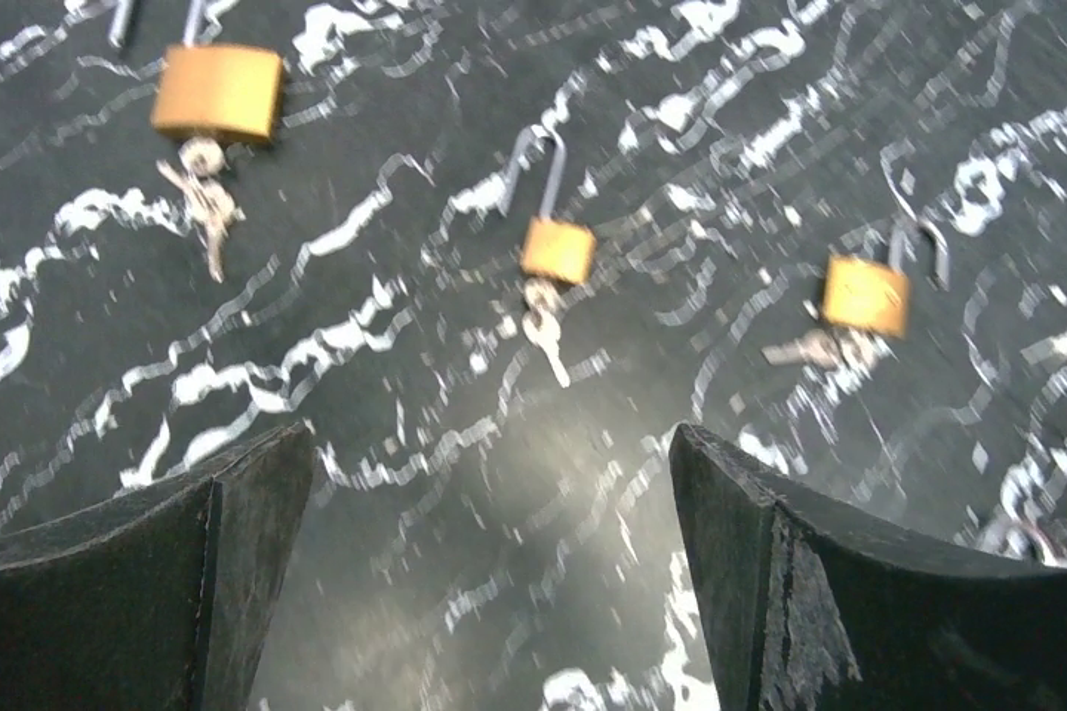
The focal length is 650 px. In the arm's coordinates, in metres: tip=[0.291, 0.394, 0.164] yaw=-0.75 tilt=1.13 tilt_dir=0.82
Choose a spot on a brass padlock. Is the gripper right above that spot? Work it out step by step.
Brass padlock: pixel (217, 99)
Where the gripper would land: (501, 483)
Gap right in the image ≈ -0.137 m
Gap up in the image ≈ 0.180 m
Image right, in the arm's axes = (cos(yaw), sin(yaw)) = (cos(-0.75), sin(-0.75)) = (0.732, -0.682)
Image up, in the arm's axes = (-sin(yaw), cos(yaw)) = (0.682, 0.732)
Move = gap right × image right + gap up × image up = -0.137 × (0.732, -0.682) + 0.180 × (0.682, 0.732) = (0.022, 0.225) m
Goal = tip + move = (0.291, 0.394) + (0.022, 0.225) = (0.313, 0.619) m
Distance to move = √(0.022² + 0.225²) = 0.226 m
Lined up (within 0.02 m)? 0.226 ≥ 0.02, so no
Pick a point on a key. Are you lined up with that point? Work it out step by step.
Key: pixel (814, 348)
Where the gripper would land: (501, 483)
Gap right in the image ≈ 0.149 m
Gap up in the image ≈ 0.061 m
Image right, in the arm's axes = (cos(yaw), sin(yaw)) = (cos(-0.75), sin(-0.75)) = (0.732, -0.682)
Image up, in the arm's axes = (-sin(yaw), cos(yaw)) = (0.682, 0.732)
Move = gap right × image right + gap up × image up = 0.149 × (0.732, -0.682) + 0.061 × (0.682, 0.732) = (0.151, -0.057) m
Goal = tip + move = (0.291, 0.394) + (0.151, -0.057) = (0.442, 0.337) m
Distance to move = √(0.151² + (-0.057)²) = 0.161 m
Lined up (within 0.02 m)? 0.161 ≥ 0.02, so no
